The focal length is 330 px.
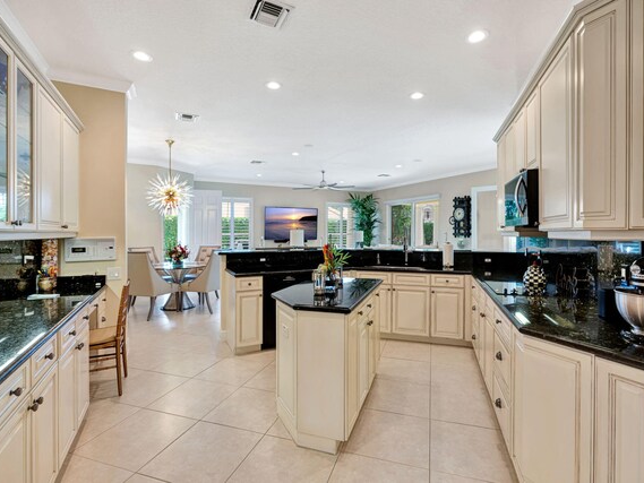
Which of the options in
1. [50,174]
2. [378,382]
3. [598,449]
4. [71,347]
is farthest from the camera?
[378,382]

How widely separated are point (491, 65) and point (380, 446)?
10.3ft

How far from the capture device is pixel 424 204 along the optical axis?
8.78 meters

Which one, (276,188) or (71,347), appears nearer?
(71,347)

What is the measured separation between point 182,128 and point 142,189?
2.74 meters

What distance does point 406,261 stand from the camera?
472 centimetres

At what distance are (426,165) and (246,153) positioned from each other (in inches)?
146

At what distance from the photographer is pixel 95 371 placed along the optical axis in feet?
10.2

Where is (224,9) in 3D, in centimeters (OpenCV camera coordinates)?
(-64, -153, 222)

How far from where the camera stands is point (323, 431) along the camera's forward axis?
2.12 meters

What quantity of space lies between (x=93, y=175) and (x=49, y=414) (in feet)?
7.68

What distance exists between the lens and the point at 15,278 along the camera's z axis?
272cm

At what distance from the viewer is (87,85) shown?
325cm

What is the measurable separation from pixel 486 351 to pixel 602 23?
2373 mm

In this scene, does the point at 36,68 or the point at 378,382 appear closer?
the point at 36,68

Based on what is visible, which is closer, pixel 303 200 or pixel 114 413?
pixel 114 413

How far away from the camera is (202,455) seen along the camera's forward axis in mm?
2116

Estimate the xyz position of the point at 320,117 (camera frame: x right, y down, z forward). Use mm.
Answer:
(-12, -1579, 4251)

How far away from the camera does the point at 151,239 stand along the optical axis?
23.0 ft

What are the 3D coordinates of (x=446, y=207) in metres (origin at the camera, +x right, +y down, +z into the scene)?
(2.97, -0.81, 7.92)

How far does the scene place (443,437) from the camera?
7.47 ft

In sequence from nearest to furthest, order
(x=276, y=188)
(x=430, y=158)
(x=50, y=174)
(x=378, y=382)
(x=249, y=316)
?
(x=50, y=174)
(x=378, y=382)
(x=249, y=316)
(x=430, y=158)
(x=276, y=188)

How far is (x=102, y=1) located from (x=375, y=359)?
130 inches
